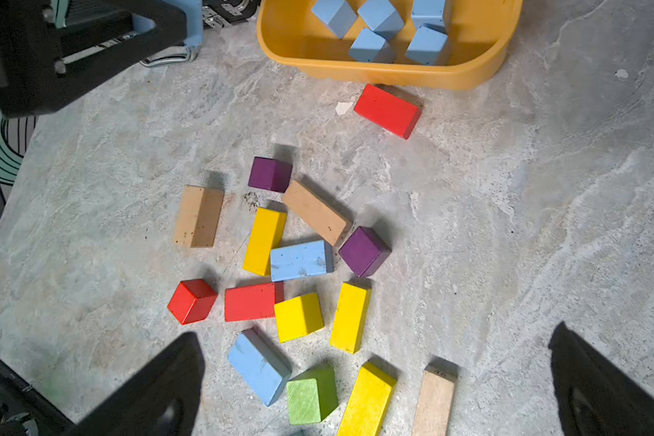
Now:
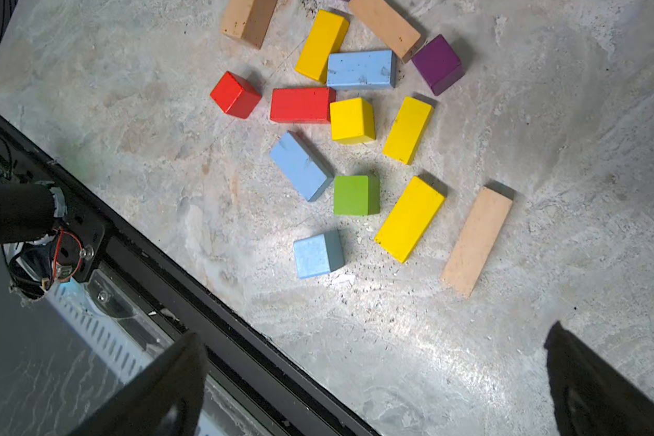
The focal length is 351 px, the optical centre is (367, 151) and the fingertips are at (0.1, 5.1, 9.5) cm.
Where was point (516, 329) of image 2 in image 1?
out of view
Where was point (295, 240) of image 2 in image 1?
out of view
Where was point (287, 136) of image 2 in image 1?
[242, 336]
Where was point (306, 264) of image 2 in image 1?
out of view
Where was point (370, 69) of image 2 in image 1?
[307, 261]
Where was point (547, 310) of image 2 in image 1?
out of view
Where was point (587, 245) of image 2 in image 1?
[535, 417]
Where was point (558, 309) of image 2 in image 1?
out of view
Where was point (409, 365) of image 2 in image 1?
out of view
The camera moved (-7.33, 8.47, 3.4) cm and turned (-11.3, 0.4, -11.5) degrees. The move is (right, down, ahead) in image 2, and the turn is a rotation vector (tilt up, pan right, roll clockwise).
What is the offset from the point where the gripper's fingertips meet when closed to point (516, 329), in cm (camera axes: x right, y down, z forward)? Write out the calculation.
Same point in image 1: out of view, so can't triangulate
Depth ≈ 26.3 cm
Right of the camera ≈ 11.2 cm
Down from the camera ≈ 12.4 cm
Offset = (right, down, depth) − fingertips = (11.2, 12.4, 26.3) − (0.1, 5.1, 9.5) = (11.1, 7.3, 16.8) cm
Is that point where the fingertips would close? no
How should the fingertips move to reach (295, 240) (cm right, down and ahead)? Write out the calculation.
Same point in image 1: out of view, so can't triangulate
Depth ≈ 29.7 cm
Right of the camera ≈ -6.1 cm
Down from the camera ≈ 7.1 cm
Offset = (right, down, depth) − fingertips = (-6.1, 7.1, 29.7) − (0.1, 5.1, 9.5) = (-6.2, 2.0, 20.2) cm
Is that point where the fingertips would close? no
